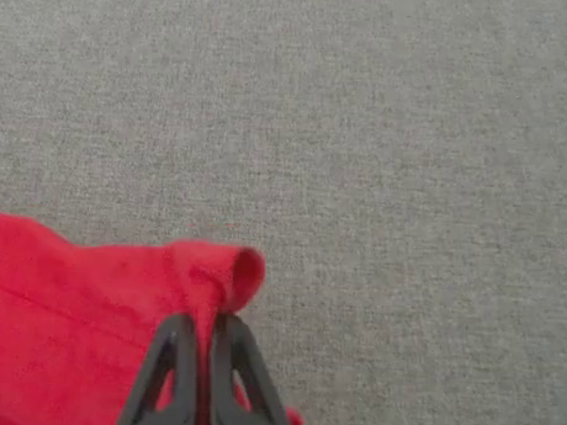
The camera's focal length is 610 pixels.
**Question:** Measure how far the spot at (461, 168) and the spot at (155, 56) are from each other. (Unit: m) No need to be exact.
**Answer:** Around 0.14 m.

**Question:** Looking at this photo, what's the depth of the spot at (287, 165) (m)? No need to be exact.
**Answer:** Around 0.24 m.

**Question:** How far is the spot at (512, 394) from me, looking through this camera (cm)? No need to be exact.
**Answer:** Around 19 cm.

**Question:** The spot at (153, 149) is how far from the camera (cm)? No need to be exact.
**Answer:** Around 24 cm.

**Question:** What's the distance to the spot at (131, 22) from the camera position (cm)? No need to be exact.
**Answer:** Around 29 cm.

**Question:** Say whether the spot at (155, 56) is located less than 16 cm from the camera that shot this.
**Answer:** Nope.

